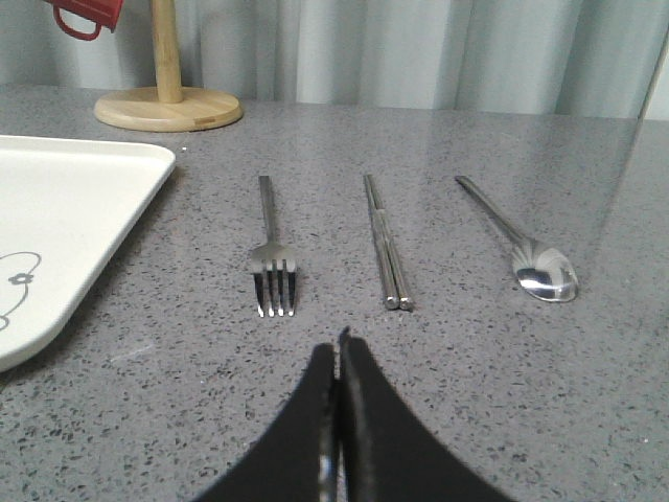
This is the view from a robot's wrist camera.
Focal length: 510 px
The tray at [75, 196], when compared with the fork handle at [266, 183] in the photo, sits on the left.
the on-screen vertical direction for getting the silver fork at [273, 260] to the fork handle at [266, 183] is up
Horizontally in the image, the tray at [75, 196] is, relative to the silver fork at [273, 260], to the left.
